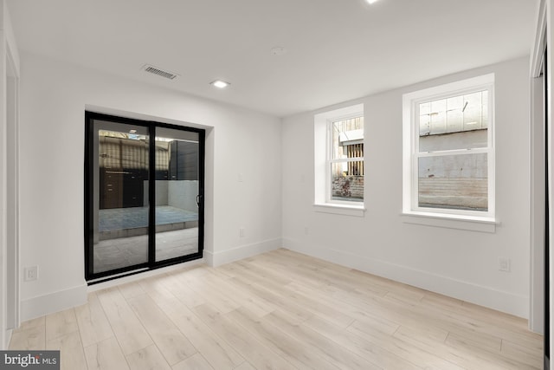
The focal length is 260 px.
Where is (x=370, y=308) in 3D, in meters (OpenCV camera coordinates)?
(0.94, 1.23, 2.58)

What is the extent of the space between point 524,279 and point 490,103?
1822 mm

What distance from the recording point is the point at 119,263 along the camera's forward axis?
3248 mm

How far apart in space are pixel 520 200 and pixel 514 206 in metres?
0.07

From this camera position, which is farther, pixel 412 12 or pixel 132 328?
pixel 132 328

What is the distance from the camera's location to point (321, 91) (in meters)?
3.39

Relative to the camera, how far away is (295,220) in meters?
4.57

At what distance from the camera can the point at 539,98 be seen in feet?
6.76

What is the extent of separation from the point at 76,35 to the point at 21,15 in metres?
0.33

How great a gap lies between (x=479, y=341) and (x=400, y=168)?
6.20 ft

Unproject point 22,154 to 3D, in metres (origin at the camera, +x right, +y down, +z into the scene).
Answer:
(-2.33, -0.28, 2.36)

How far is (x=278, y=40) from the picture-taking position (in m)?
2.17

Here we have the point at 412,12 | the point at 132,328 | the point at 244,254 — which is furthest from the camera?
the point at 244,254

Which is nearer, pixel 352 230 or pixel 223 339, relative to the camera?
pixel 223 339

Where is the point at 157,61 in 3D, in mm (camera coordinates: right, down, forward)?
(-1184, -1223, 2564)

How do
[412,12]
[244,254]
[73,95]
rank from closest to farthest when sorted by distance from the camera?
[412,12] → [73,95] → [244,254]

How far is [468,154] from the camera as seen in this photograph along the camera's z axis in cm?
295

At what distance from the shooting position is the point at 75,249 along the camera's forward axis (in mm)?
2643

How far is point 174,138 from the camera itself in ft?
12.1

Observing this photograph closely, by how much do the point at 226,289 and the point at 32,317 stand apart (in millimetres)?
1776

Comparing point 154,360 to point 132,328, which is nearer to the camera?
point 154,360

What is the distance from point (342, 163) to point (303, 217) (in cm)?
112

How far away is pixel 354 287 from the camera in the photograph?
307 cm
